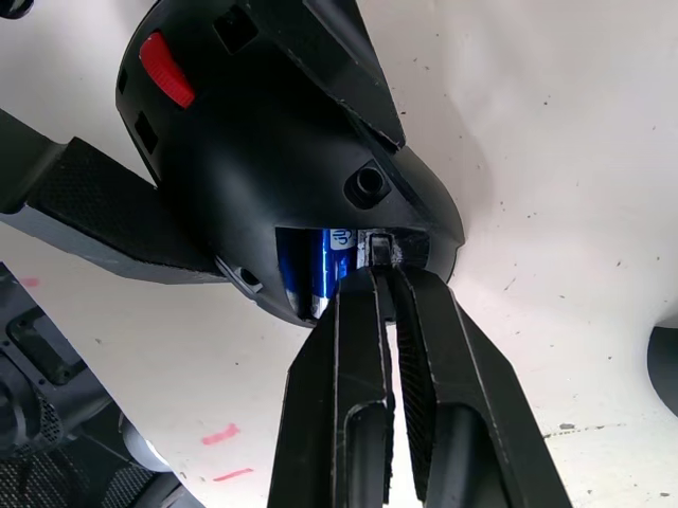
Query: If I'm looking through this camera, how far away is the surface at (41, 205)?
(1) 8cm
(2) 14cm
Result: 1
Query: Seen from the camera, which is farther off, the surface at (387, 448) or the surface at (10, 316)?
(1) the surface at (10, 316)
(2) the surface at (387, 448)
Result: 1
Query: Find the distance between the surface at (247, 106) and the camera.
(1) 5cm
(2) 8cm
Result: 2
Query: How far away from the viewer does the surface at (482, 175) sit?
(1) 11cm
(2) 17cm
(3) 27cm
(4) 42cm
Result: 1
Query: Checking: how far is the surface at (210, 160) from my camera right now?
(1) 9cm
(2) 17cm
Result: 1
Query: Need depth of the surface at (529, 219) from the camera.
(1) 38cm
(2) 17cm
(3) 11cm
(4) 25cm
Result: 3
